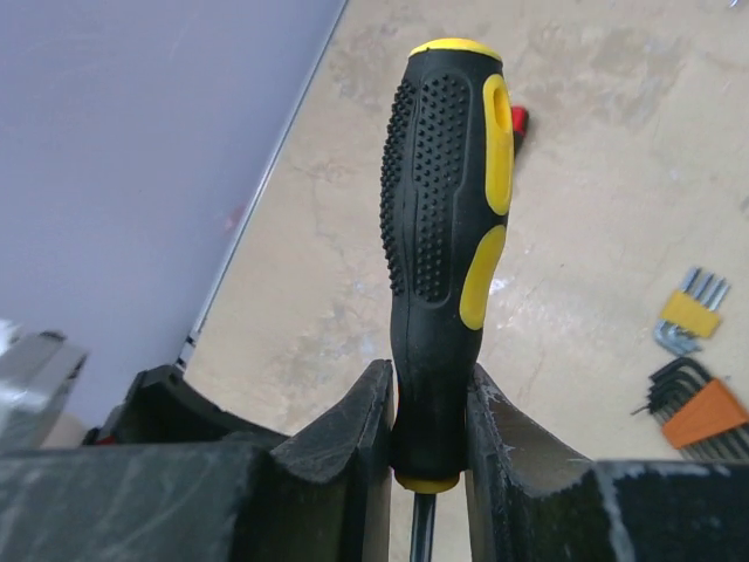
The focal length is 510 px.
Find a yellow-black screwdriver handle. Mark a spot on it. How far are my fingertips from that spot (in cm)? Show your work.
Where the fingertips would meet: at (431, 378), depth: about 14.8 cm
Yellow-black screwdriver handle: at (451, 139), depth: about 11.0 cm
Ahead = object depth - fingertip depth = 11.0 - 14.8 = -3.8 cm
Right of the fingertips: about 0.5 cm
Down from the fingertips: about -5.8 cm
Total distance = sqrt(ahead^2 + right^2 + down^2) = sqrt((-3.8)^2 + 0.5^2 + (-5.8)^2) = 7.0 cm
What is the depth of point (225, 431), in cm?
28.7
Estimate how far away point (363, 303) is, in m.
0.49
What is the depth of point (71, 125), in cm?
48.2
